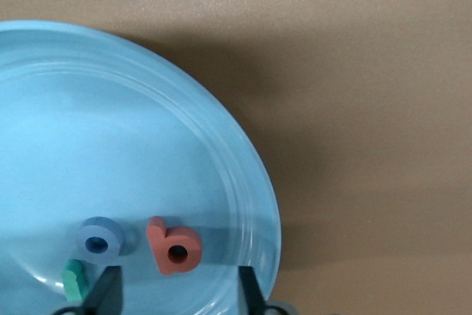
As far as I can tell, the blue plate at [58, 124] is 15.6cm from the camera.
For the fingers to line up with the blue plate at [58, 124], the hand should shift 5.6cm left.
To point right at the blue plate at [58, 124], the image-frame shift for the gripper is up.
